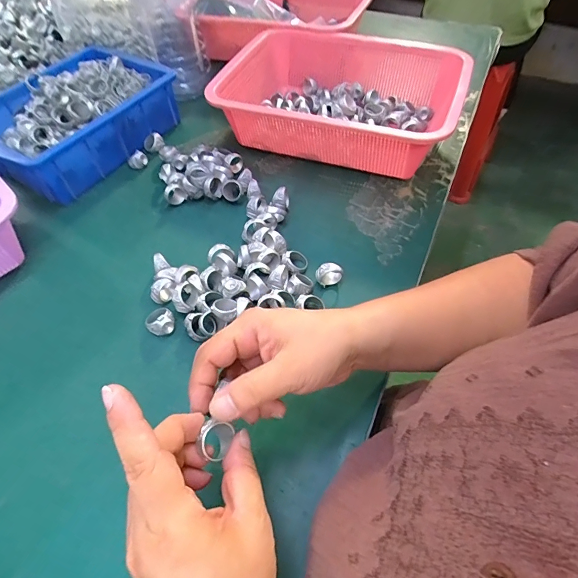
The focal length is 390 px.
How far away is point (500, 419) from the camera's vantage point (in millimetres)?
180

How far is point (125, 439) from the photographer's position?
0.587 ft

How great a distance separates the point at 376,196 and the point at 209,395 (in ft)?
1.08

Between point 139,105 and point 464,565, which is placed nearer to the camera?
point 464,565

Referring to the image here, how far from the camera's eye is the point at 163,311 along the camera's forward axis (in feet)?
1.23

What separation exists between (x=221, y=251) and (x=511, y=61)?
1284 mm

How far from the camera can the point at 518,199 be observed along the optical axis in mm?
1406

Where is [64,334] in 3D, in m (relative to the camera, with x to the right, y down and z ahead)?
(-0.222, 0.045, 0.381)

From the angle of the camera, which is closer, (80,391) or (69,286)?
(80,391)

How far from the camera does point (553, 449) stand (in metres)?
0.16

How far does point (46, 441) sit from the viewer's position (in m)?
0.32

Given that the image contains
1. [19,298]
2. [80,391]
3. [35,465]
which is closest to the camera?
[35,465]

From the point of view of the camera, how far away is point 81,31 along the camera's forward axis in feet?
1.86

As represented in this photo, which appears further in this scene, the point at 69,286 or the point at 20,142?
the point at 20,142

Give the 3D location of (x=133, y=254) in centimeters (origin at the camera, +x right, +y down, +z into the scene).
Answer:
(-17.6, -3.9, 43.9)

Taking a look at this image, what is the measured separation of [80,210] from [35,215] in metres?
0.05

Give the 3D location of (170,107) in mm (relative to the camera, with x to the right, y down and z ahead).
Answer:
(-167, -258, 548)

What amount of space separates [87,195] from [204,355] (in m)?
0.35

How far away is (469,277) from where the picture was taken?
31.7 cm

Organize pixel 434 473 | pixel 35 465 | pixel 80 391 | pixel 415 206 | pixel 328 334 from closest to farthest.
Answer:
pixel 434 473
pixel 328 334
pixel 35 465
pixel 80 391
pixel 415 206

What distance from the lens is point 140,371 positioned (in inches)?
13.80

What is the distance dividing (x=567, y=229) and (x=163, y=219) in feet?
1.33

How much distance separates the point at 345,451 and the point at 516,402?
15.6cm
